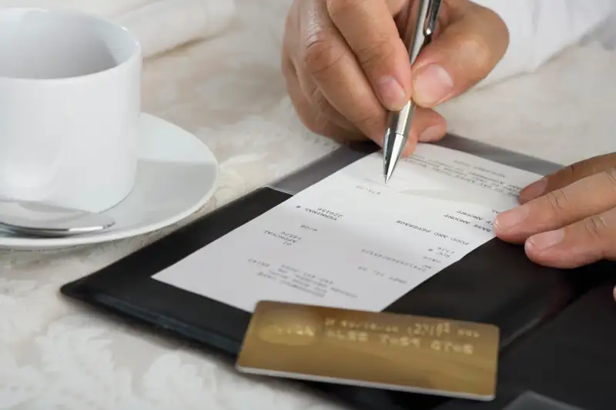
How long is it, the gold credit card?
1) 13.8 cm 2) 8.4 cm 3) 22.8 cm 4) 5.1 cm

2

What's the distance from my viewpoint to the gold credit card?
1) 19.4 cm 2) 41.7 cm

2

